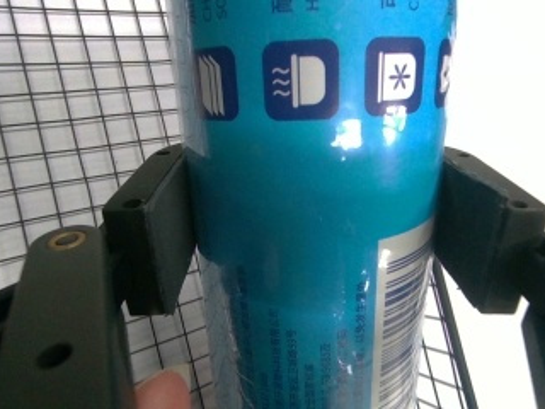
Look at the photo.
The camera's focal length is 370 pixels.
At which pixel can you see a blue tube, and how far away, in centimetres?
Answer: x=315, y=213, 7.3 centimetres
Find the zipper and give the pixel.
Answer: No zipper in this image
